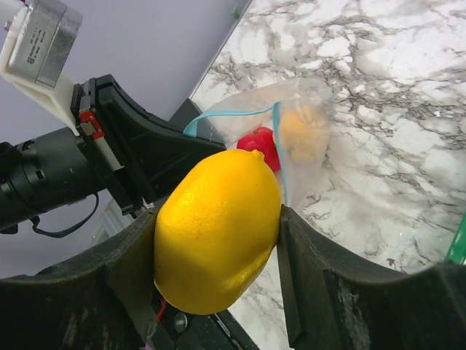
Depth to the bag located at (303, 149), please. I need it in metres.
Close to 0.384 metres.
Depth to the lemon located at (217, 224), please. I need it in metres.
Close to 0.114 metres.
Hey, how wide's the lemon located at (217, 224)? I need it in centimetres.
The lemon located at (217, 224): about 5.2 centimetres.
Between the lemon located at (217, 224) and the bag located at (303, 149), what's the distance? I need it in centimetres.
That's roughly 29.3 centimetres.
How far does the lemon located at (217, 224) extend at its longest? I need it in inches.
Maybe 2.9 inches.
